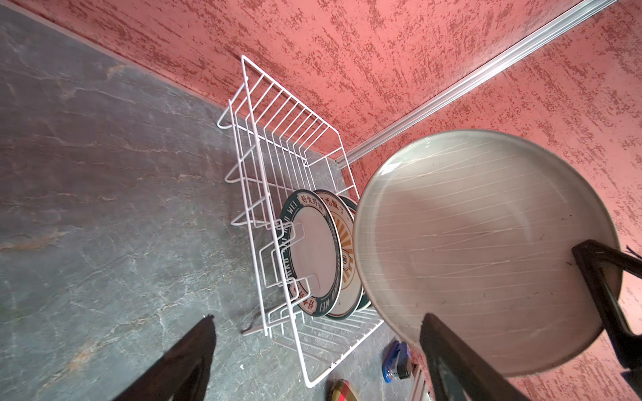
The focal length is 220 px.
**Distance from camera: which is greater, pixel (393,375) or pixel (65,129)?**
Pixel (393,375).

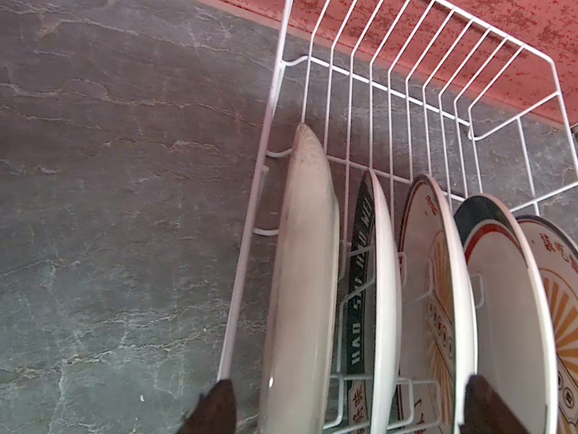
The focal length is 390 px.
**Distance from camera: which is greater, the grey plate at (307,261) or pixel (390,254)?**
Pixel (390,254).

